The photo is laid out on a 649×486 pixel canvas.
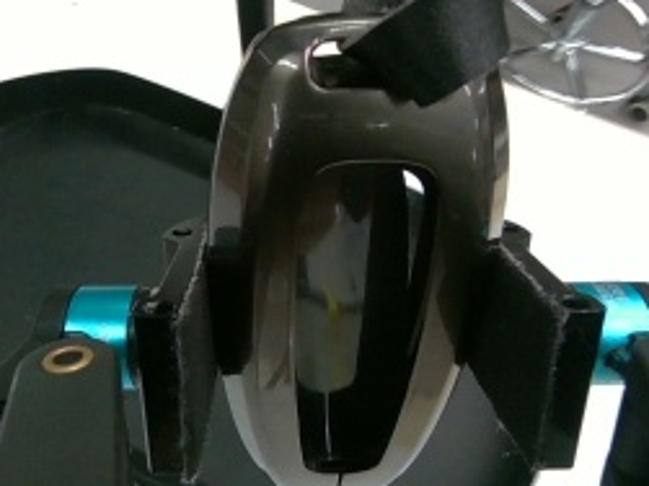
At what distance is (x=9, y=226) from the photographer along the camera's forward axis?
25.6 centimetres

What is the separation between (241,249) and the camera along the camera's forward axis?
0.258 ft

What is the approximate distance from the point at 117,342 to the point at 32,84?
23.8 centimetres

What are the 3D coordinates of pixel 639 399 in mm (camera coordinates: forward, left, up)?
(67, -36, -18)

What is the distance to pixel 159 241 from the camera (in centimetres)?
26.0

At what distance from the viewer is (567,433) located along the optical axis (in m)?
0.076

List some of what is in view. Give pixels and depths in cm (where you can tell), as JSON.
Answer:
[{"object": "glossy dark key fob", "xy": [360, 249], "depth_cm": 8.4}, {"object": "black strap", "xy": [420, 11]}]

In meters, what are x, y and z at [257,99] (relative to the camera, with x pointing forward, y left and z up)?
(0.073, 0.009, 0.019)

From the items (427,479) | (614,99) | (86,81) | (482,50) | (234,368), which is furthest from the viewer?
(614,99)

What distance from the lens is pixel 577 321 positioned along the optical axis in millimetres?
70

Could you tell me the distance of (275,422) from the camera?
3.70 inches

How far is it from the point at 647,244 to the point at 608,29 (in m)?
1.169

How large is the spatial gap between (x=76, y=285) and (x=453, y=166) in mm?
216

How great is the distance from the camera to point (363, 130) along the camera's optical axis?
0.241 feet

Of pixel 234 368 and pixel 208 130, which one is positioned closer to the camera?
pixel 234 368

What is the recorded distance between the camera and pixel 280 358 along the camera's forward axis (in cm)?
8.7

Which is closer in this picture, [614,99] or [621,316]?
[621,316]

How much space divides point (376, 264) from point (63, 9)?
32.2 centimetres
